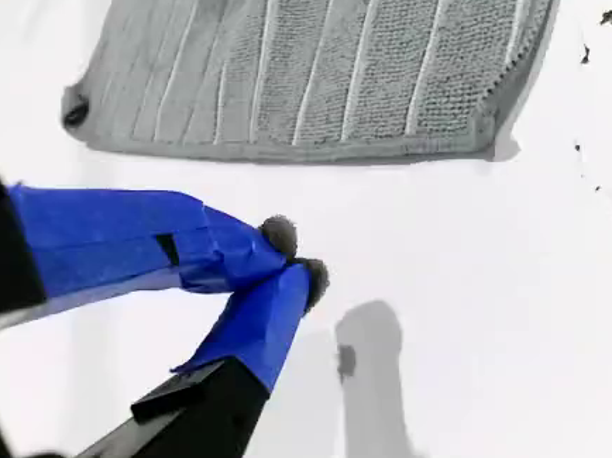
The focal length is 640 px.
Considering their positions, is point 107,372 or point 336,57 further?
point 107,372

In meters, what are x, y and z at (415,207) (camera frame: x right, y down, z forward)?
(0.025, -0.005, 0.141)

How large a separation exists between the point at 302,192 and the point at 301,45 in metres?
0.044

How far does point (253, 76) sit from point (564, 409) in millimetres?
134

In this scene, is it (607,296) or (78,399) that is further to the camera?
(78,399)

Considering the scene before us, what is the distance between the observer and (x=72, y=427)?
241 millimetres

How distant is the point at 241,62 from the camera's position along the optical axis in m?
0.205

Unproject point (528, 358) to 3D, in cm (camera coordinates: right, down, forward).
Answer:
(4.0, 2.3, 11.3)

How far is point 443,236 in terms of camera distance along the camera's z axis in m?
0.134

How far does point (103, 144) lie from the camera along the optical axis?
0.286 meters

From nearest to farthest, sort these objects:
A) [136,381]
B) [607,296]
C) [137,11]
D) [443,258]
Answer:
1. [607,296]
2. [443,258]
3. [136,381]
4. [137,11]

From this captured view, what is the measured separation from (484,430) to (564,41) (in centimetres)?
7.6

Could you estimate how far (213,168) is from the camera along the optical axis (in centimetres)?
21.1

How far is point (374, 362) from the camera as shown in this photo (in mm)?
140

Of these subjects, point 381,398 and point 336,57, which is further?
point 336,57

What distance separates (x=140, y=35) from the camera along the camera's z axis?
0.280 m

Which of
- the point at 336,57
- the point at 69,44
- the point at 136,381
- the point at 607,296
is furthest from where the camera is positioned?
the point at 69,44

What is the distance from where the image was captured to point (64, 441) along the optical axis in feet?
0.797

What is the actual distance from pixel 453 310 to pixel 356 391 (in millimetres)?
31

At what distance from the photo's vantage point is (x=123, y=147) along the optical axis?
269mm

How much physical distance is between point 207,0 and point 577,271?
178 millimetres

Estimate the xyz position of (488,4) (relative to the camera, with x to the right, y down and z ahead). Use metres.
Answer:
(0.040, -0.049, 0.135)

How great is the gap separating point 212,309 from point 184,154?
0.205 feet
